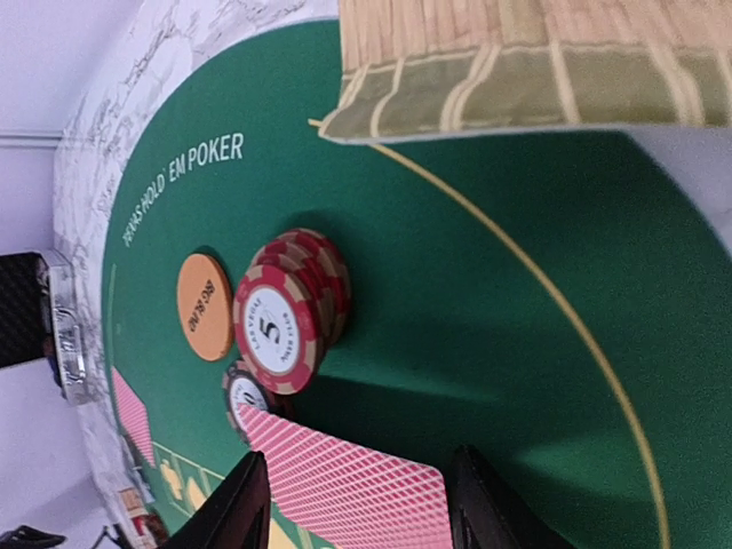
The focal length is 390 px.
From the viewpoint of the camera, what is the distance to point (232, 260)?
0.155 metres

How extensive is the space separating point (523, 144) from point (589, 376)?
0.053 meters

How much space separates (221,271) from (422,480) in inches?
4.45

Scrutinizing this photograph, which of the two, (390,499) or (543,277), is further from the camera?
(390,499)

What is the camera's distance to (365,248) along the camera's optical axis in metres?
0.111

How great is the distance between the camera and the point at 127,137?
250 mm

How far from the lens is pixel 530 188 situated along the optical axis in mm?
80

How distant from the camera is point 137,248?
0.232 meters

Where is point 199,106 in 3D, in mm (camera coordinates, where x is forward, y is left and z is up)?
(168, 76, 79)

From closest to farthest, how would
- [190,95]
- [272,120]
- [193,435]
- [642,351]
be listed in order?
[642,351] < [272,120] < [190,95] < [193,435]

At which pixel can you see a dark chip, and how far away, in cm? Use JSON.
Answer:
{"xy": [247, 395], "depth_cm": 14.6}

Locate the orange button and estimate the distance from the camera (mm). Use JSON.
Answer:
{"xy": [204, 307], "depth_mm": 166}

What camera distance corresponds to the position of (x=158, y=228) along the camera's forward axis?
0.206 m

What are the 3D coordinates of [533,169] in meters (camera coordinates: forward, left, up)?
(0.079, -0.039, 0.022)

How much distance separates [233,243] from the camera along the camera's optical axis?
6.03 inches

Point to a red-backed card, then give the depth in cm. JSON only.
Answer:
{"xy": [343, 486], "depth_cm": 11.4}

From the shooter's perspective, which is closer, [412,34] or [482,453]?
[412,34]

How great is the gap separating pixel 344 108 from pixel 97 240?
34.6 cm

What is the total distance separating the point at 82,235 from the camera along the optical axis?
37.3cm

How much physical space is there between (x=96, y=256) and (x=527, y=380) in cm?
38.3
